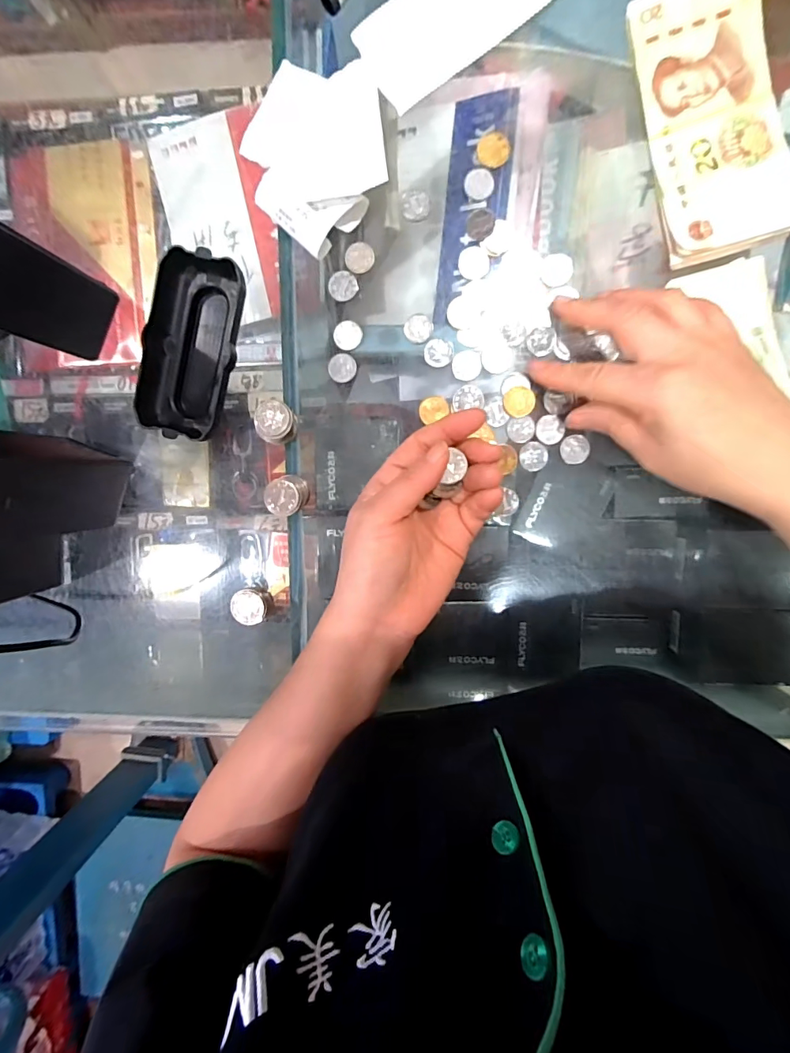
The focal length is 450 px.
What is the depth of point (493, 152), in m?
0.276
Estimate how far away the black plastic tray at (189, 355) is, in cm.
29.1
